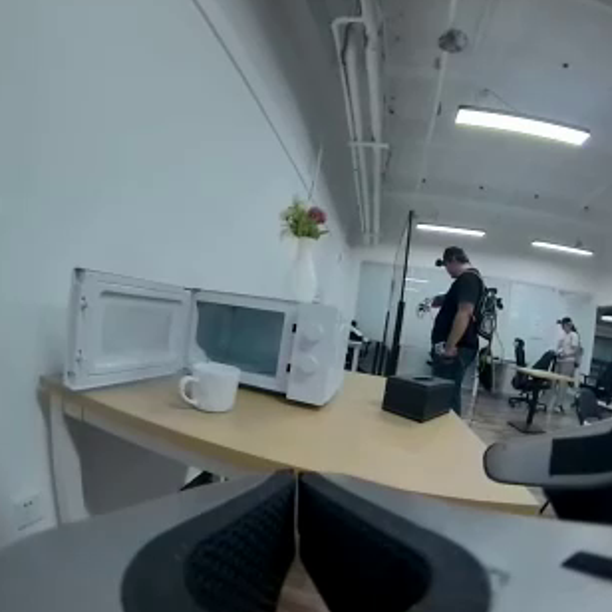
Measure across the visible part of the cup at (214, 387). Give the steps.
True span ≈ 11.8 cm
Endpoints: (179, 387), (237, 387)
Apparent span = 237 - 179 = 58 px
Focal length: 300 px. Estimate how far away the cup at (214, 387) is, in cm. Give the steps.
Distance = focal length × true span / apparent span = 300 × 11.8 / 58 = 61.0 cm
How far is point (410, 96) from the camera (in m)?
2.846
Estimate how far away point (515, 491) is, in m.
0.375
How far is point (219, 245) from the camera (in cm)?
140.0
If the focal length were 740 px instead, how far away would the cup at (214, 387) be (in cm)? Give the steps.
Distance = focal length × true span / apparent span = 740 × 11.8 / 58 = 150.6 cm
